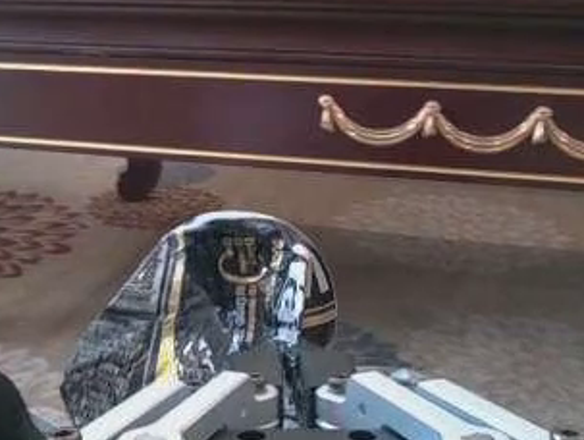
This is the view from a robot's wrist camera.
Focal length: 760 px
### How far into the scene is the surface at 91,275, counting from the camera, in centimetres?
Looks like 128.1 centimetres.

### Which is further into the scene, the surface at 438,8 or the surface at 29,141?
The more distant is the surface at 29,141.

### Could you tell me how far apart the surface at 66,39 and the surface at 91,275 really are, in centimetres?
I'd say 54.1 centimetres.

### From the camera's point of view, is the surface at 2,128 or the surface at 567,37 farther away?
It would be the surface at 2,128.

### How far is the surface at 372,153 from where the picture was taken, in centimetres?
It's roughly 81.7 centimetres from the lens.

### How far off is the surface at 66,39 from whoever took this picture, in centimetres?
That's 83.8 centimetres.

